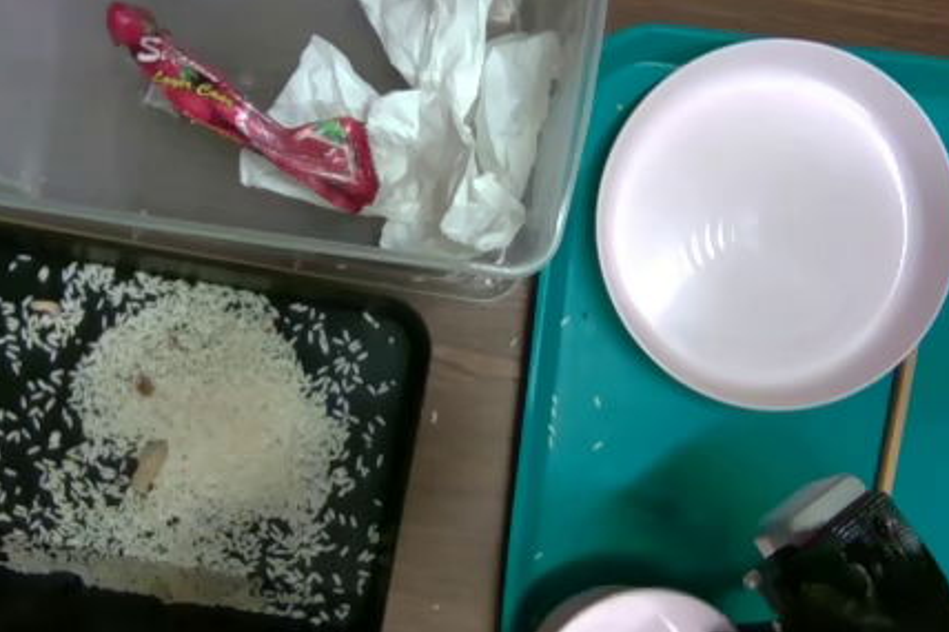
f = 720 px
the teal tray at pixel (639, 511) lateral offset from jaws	10.6 centimetres right
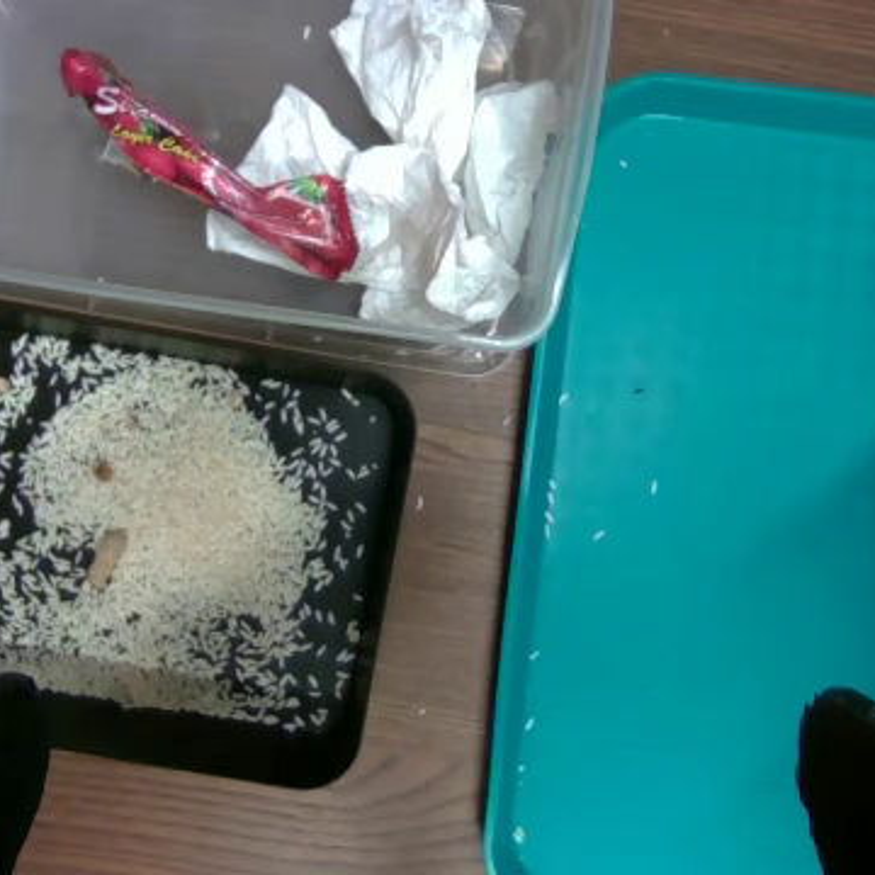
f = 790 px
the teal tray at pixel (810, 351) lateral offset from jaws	18.7 centimetres right
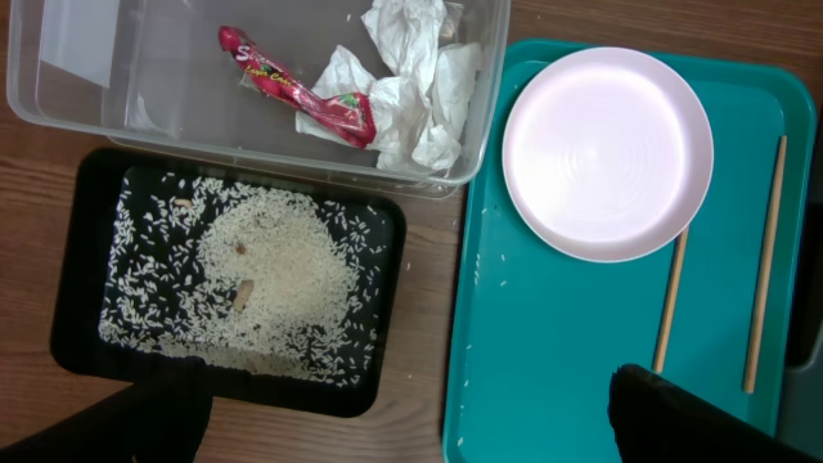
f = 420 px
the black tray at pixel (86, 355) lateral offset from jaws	29.2 centimetres left
